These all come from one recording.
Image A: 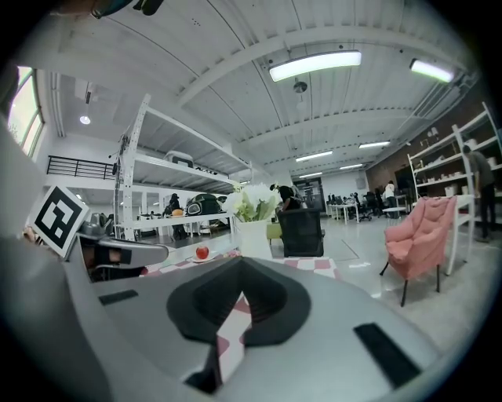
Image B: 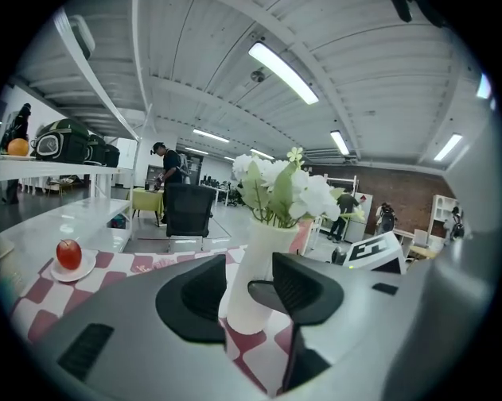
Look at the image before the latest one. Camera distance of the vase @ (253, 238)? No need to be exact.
0.3 meters

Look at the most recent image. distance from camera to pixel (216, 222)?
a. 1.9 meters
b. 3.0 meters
b.

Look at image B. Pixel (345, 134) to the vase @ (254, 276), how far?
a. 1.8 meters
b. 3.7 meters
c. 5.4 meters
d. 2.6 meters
b.

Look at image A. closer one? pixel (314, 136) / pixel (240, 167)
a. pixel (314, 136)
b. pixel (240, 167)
b.

